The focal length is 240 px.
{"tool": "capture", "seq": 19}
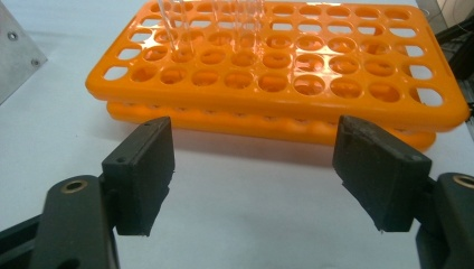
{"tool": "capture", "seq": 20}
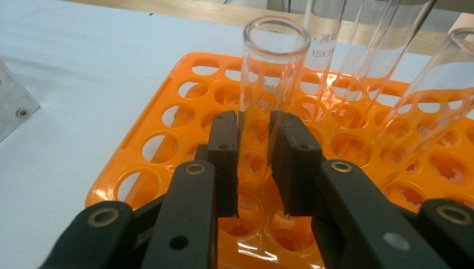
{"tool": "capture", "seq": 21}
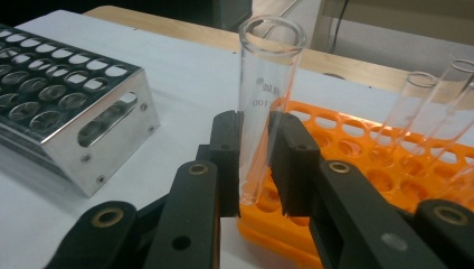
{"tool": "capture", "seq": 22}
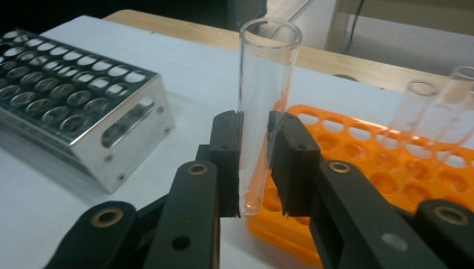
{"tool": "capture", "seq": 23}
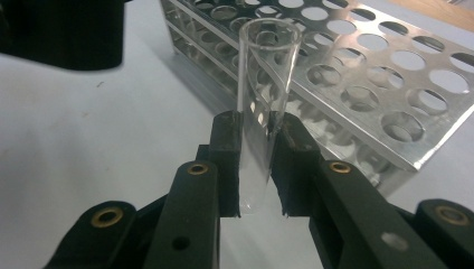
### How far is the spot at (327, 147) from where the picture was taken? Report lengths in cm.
The spot at (327, 147) sits about 14.2 cm away.

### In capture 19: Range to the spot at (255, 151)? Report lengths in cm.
Around 18.5 cm.

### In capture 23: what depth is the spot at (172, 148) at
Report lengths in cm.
Looks like 19.8 cm.

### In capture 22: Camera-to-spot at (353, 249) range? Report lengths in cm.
Around 5.3 cm.

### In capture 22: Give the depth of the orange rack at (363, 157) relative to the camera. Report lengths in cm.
19.1 cm, roughly.

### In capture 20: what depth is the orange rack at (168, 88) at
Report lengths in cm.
The orange rack at (168, 88) sits about 14.6 cm away.

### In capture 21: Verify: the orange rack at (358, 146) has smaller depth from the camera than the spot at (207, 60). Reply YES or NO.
YES.

